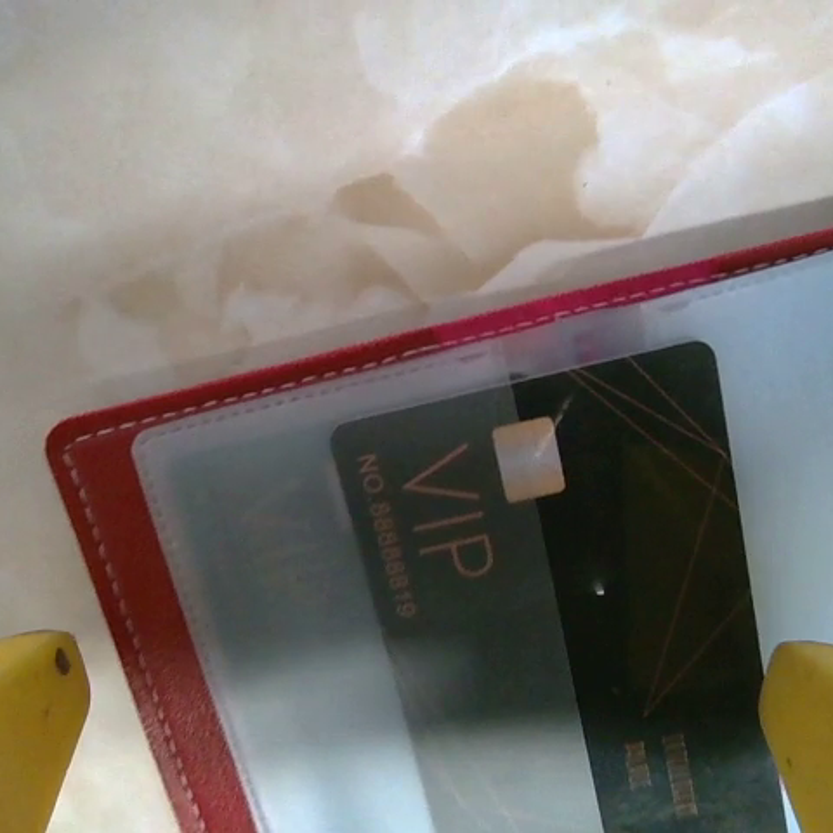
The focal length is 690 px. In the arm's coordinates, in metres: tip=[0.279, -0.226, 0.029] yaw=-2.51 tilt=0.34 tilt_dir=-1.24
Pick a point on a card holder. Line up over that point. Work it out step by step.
Card holder: at (294, 533)
Going straight down, the gripper lands at: (420, 650)
Offset right in the picture ≈ -0.018 m
Offset up in the picture ≈ 0.017 m
Picture right, in the arm's axes = (cos(yaw), sin(yaw)) = (cos(-2.51), sin(-2.51)) = (-0.807, -0.590)
Picture up, in the arm's axes = (-sin(yaw), cos(yaw)) = (0.590, -0.807)
Move = offset right · picture right + offset up · picture up = -0.018 · (-0.807, -0.590) + 0.017 · (0.590, -0.807) = (0.025, -0.003) m
Goal = tip + move = (0.279, -0.226) + (0.025, -0.003) = (0.304, -0.229) m
Length of the move = √(0.025² + (-0.003)²) = 0.025 m
Already lined up (within 0.02 m)? 0.025 ≥ 0.02, so no
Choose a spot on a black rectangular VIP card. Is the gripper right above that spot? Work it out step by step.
Black rectangular VIP card: at (547, 519)
Going straight down, the gripper lands at: (420, 650)
Offset right in the picture ≈ 0.018 m
Offset up in the picture ≈ 0.019 m
Picture right, in the arm's axes = (cos(yaw), sin(yaw)) = (cos(-2.51), sin(-2.51)) = (-0.807, -0.590)
Picture up, in the arm's axes = (-sin(yaw), cos(yaw)) = (0.590, -0.807)
Move = offset right · picture right + offset up · picture up = 0.018 · (-0.807, -0.590) + 0.019 · (0.590, -0.807) = (-0.003, -0.026) m
Goal = tip + move = (0.279, -0.226) + (-0.003, -0.026) = (0.276, -0.252) m
Length of the move = √((-0.003)² + (-0.026)²) = 0.026 m
Lined up (within 0.02 m)? 0.026 ≥ 0.02, so no
